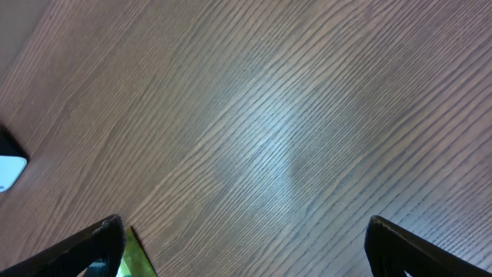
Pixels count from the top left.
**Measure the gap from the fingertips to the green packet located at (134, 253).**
357 mm

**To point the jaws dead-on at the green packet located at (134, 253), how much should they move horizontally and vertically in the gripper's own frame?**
left: 168 mm, then down: 246 mm

